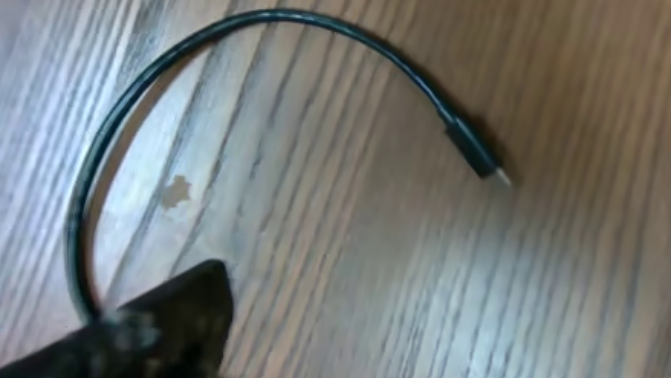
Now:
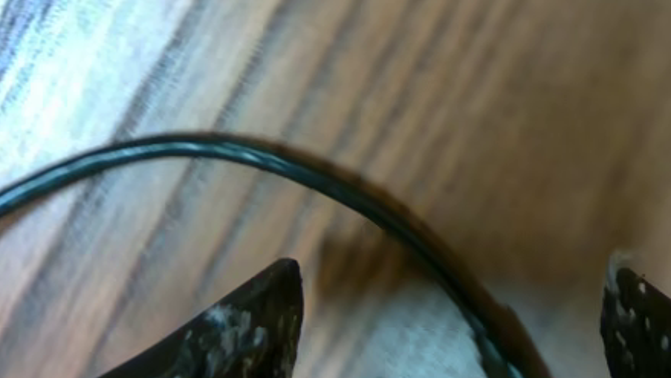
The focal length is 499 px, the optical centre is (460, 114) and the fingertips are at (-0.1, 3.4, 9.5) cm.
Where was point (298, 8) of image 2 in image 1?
out of view
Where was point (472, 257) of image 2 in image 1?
[431, 67]
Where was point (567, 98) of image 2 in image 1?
out of view
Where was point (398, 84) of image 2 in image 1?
out of view
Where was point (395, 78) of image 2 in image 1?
out of view
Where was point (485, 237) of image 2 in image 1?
[437, 55]
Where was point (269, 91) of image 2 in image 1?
out of view
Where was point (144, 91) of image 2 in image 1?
out of view
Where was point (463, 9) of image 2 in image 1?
out of view
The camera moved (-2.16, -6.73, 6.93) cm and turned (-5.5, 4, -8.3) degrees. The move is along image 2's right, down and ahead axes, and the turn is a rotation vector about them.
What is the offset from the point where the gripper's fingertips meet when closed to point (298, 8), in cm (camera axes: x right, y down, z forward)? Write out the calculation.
Same point in image 1: out of view, so can't triangulate
Depth ≈ 9.8 cm
Right of the camera = (x − centre x) × depth ÷ focal length = (298 − 460) × 9.8 ÷ 499 = -3.2 cm
Down from the camera = (y − centre y) × depth ÷ focal length = (8 − 114) × 9.8 ÷ 499 = -2.1 cm
Offset = (right, down, depth) − fingertips = (-3.2, -2.1, 9.8) − (-0.1, 3.4, 9.5) = (-3.1, -5.5, 0.3) cm
Would closing now pinch that exact spot? no
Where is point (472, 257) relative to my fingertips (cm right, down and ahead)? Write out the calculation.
Same point in image 1: (431, 67)
Lens distortion: small
Without the rotation = (431, 67) rotated by (5.5, -4, 8.3) degrees = (406, 11)
Parallax in y = 11 − 257 = -246 px
Pixels from centre = 11 − 114 = -103 px
Depth = (focal length × move down − pixels from centre × move ahead) ÷ parallax = (499 × (-6.73) − (-103) × 6.93) ÷ (-246) = (-3358.27 − (-713.79)) ÷ (-246) = -2644.48 ÷ (-246) = 10.7 cm
Right of the camera = (x − centre x) × depth ÷ focal length = (472 − 460) × 10.7 ÷ 499 = 0.3 cm
Down from the camera = (y − centre y) × depth ÷ focal length = (257 − 114) × 10.7 ÷ 499 = 3.1 cm
Offset = (right, down, depth) − fingertips = (0.3, 3.1, 10.7) − (-0.1, 3.4, 9.5) = (0.4, -0.3, 1.2) cm
Would closing now pinch that exact spot? maybe
